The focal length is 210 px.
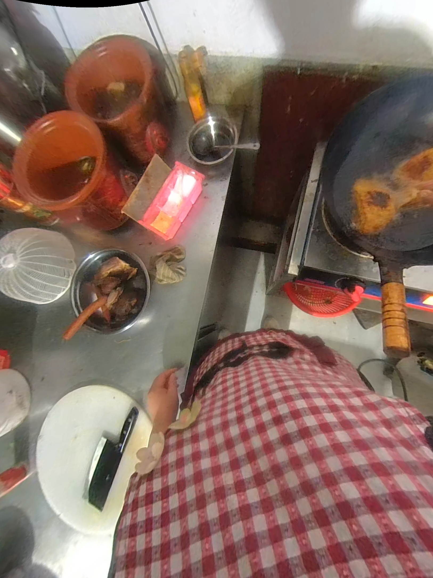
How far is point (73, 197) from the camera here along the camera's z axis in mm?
508

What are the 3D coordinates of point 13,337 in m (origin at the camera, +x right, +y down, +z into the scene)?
(-0.728, 0.174, 0.753)

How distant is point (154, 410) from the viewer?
493mm

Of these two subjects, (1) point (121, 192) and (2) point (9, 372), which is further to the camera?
(2) point (9, 372)

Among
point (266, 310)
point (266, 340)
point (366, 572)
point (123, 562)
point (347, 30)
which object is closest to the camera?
point (366, 572)

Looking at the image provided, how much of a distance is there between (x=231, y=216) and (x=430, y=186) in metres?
1.13

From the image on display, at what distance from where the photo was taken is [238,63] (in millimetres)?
545

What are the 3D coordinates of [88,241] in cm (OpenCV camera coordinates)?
(-43.8, -16.2, 72.2)

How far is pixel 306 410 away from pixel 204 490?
99 millimetres

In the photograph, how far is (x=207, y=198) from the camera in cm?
65.7

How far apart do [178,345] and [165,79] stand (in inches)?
30.95

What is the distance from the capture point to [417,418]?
0.16 m

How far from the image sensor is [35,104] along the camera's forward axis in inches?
22.46

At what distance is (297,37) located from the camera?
47.7 centimetres

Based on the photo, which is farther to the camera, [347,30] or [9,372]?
[9,372]

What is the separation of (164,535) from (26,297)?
0.73m

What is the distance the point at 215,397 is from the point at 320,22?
0.77m

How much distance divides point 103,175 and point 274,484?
0.64 metres

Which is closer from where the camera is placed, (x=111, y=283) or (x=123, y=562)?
(x=123, y=562)

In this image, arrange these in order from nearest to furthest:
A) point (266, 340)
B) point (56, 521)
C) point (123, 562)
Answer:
point (123, 562) → point (266, 340) → point (56, 521)

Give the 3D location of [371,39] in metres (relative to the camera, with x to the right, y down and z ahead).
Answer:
(0.339, -0.544, 0.459)

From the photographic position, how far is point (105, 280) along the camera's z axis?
60.1 centimetres

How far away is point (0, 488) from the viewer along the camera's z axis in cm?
59.3
